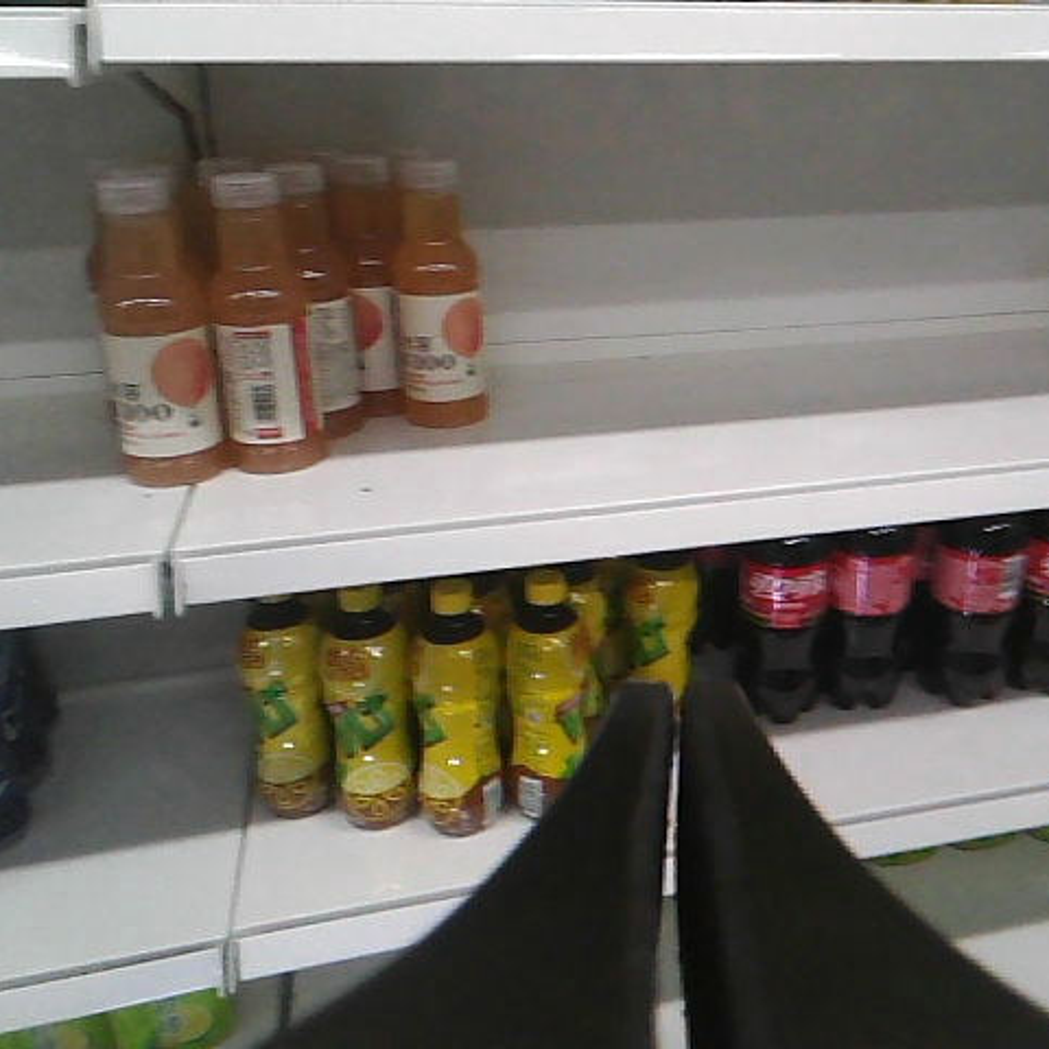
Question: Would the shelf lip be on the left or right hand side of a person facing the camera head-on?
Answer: right

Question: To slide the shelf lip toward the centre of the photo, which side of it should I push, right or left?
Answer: left

